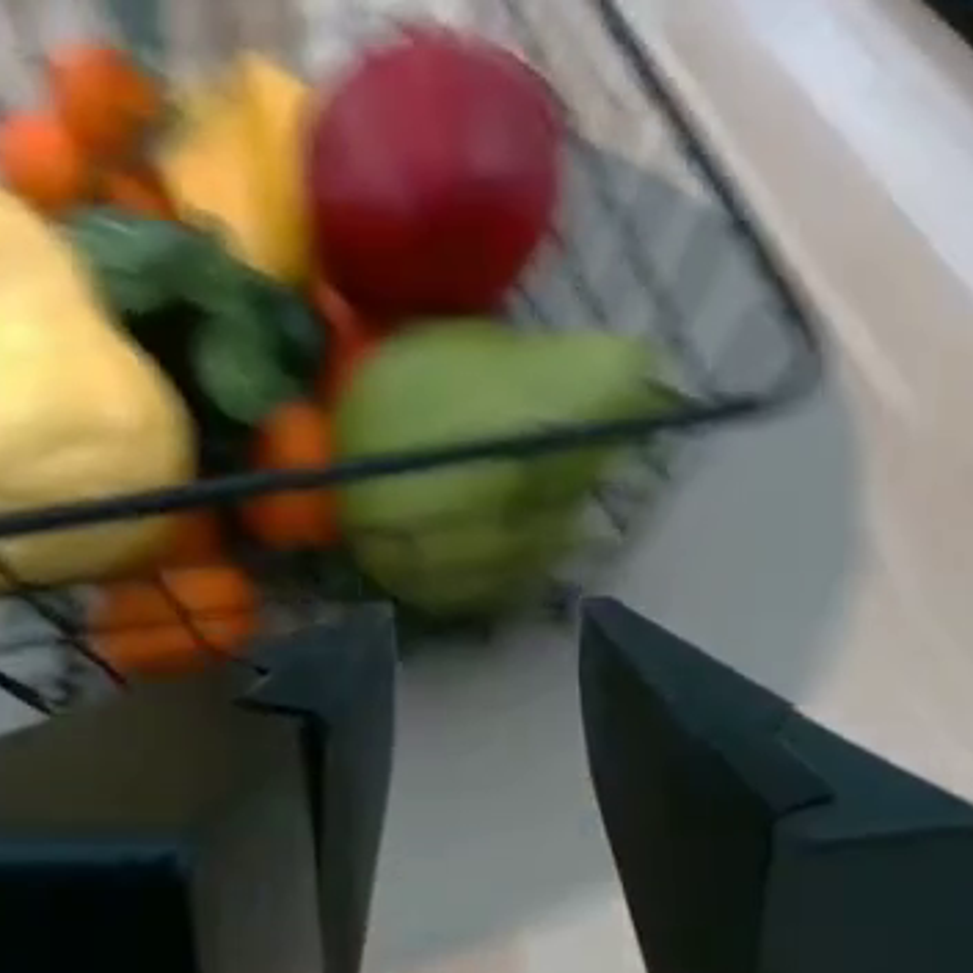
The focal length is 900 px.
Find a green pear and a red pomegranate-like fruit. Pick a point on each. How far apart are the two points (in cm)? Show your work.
Green pear: pixel (461, 527), depth ~ 21.8 cm
Red pomegranate-like fruit: pixel (436, 136), depth ~ 24.0 cm
Difference in the image plane ~ 10.4 cm
Depth difference = 24.0 - 21.8 = 2.2 cm
Distance = sqrt(difference in the image plane**2 + depth difference**2) = sqrt(10.4**2 + 2.2**2) = 10.6 cm
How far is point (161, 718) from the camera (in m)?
0.062
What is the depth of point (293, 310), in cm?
26.9
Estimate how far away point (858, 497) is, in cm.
29.3
